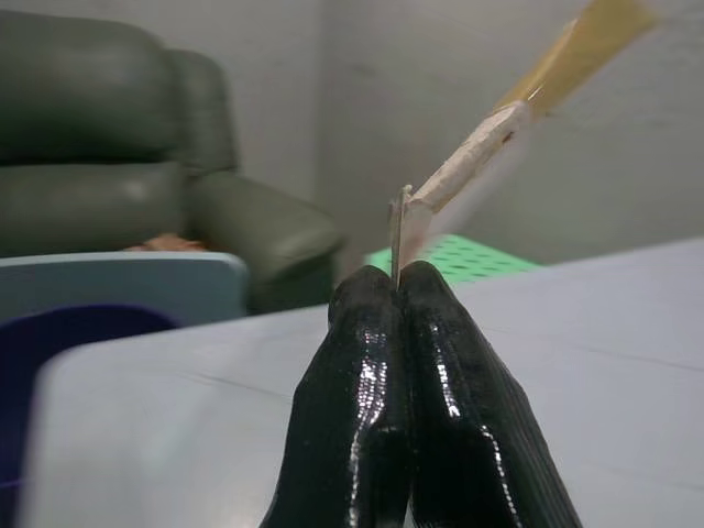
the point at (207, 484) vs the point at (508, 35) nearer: the point at (207, 484)
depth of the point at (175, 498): 185 mm
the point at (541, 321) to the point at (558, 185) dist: 589 mm
